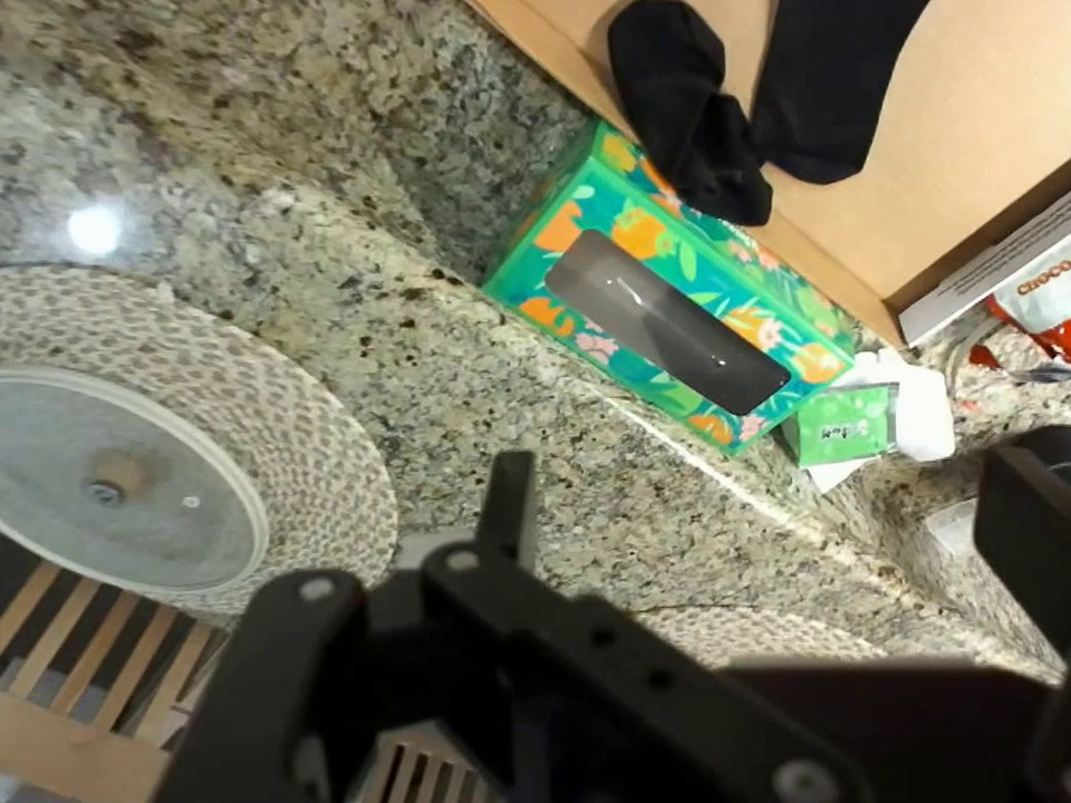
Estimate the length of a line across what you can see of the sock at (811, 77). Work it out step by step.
Actual size ~ 7.5 cm
Endpoints: (764, 67), (883, 94)
Apparent size = sqrt((883 - 764)**2 + (94 - 67)**2) = 122 px
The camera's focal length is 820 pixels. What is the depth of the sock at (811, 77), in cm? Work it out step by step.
Depth = focal length * actual size / apparent size = 820 * 7.5 / 122 = 50.4 cm
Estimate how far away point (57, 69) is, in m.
0.44
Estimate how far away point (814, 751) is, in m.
0.07
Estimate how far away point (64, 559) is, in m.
0.68
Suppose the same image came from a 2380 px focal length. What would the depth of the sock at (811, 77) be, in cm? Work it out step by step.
Depth = focal length * actual size / apparent size = 2380 * 7.5 / 122 = 146.3 cm
